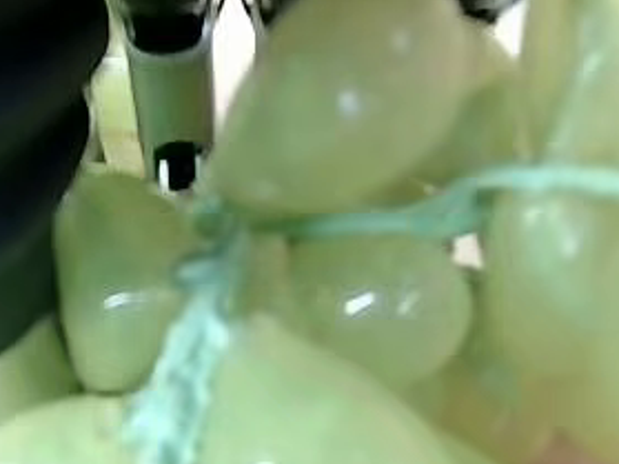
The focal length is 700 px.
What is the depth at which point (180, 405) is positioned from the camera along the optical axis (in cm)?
6.9

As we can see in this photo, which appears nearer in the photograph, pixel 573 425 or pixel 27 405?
pixel 27 405

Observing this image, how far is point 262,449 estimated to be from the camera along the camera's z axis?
63mm

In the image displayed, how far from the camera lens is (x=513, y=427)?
10.5 cm

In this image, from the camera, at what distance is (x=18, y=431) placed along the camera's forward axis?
7.0 centimetres

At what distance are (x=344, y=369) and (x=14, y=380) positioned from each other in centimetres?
3.6

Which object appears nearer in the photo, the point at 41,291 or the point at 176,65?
the point at 41,291

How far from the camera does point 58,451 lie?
0.067m

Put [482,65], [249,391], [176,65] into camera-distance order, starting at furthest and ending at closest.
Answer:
[176,65], [482,65], [249,391]

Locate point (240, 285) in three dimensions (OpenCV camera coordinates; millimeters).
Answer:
(-8, 6, 78)

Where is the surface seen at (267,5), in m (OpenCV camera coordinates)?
(-0.005, -0.026, 0.089)

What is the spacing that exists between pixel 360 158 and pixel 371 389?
2.5cm

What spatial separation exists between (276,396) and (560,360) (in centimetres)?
4.0

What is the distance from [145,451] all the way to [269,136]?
3.6 cm

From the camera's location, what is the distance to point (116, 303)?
73 mm

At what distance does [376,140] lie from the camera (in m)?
0.079

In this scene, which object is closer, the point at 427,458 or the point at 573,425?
the point at 427,458

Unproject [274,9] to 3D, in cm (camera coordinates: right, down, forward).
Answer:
(-0.5, -2.6, 8.9)

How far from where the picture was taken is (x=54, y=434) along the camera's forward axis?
6.8cm

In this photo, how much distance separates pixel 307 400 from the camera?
0.066 m

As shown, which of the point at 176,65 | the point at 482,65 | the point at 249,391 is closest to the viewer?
the point at 249,391

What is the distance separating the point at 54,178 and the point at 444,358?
0.053 meters

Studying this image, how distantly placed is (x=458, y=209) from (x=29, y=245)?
0.163 feet
